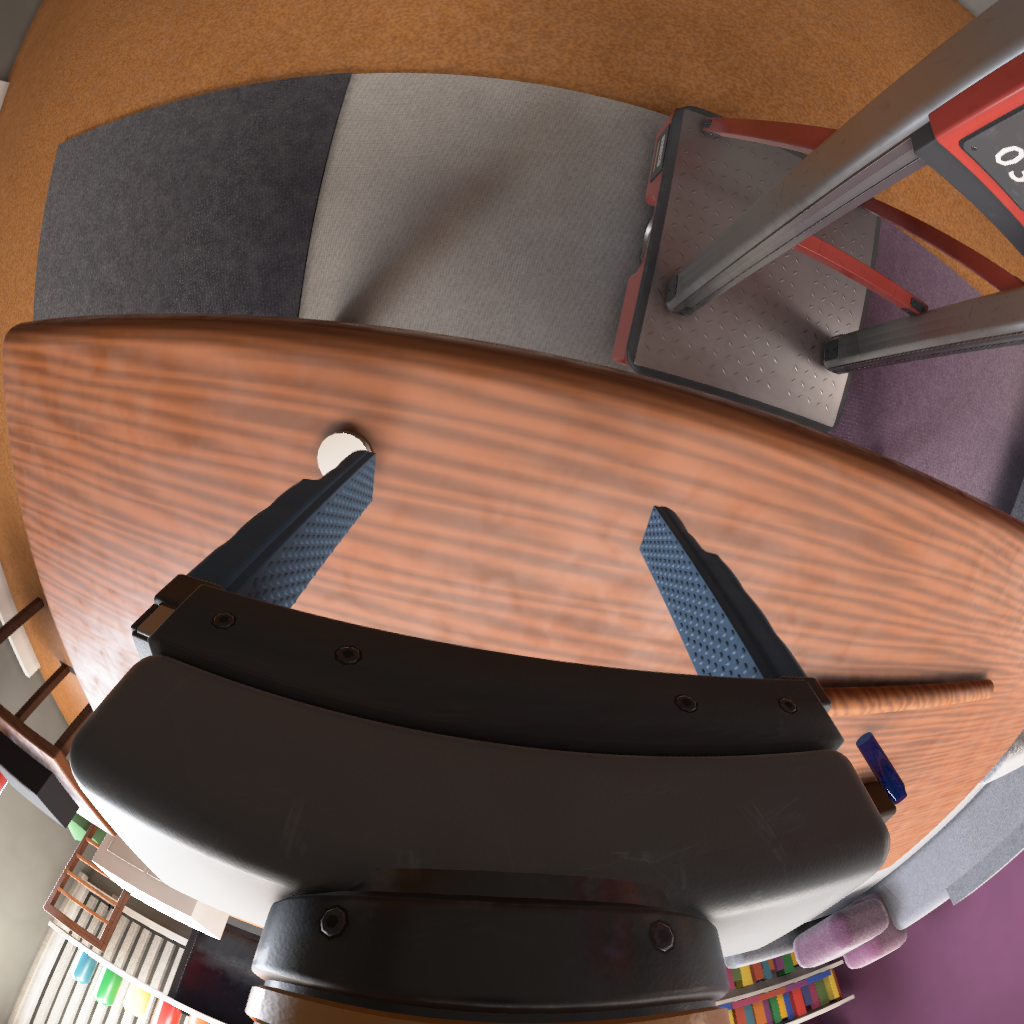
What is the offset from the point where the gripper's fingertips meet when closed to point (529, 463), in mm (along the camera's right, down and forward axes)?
(9, -22, 39)

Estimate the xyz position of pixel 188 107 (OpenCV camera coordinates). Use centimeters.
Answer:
(-88.7, -110.9, 67.3)

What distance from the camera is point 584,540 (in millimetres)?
264

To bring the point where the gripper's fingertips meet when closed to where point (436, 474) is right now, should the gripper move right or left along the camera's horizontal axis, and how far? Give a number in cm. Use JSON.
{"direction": "left", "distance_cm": 4.2}

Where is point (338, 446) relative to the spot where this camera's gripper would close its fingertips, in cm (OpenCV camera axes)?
(-9.5, -3.1, 2.8)

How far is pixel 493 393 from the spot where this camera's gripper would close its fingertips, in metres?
0.063

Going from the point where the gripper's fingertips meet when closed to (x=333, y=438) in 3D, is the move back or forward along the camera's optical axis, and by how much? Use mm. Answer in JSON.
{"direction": "forward", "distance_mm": 27}

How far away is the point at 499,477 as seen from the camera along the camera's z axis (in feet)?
0.821

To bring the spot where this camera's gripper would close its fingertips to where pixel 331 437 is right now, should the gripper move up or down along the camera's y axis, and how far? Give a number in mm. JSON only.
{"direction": "up", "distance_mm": 36}

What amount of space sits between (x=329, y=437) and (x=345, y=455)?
0.044ft

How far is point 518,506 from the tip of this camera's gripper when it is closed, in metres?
0.049

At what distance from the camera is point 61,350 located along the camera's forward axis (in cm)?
21.4

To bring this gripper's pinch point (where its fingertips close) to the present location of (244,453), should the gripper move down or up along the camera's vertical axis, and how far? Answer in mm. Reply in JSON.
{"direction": "up", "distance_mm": 31}

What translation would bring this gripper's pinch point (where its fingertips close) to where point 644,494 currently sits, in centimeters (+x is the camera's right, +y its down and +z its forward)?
(7.5, -0.6, 4.4)

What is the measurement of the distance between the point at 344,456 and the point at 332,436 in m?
0.013

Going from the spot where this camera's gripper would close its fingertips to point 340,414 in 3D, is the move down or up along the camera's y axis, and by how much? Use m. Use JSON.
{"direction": "up", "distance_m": 0.049}

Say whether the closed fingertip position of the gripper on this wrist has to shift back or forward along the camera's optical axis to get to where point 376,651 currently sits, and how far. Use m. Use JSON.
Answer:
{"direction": "back", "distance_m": 0.137}

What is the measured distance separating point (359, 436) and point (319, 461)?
1.08 inches

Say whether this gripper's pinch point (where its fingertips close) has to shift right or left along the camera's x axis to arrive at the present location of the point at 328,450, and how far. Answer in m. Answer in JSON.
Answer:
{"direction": "left", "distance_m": 0.101}

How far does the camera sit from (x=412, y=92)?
0.728 metres
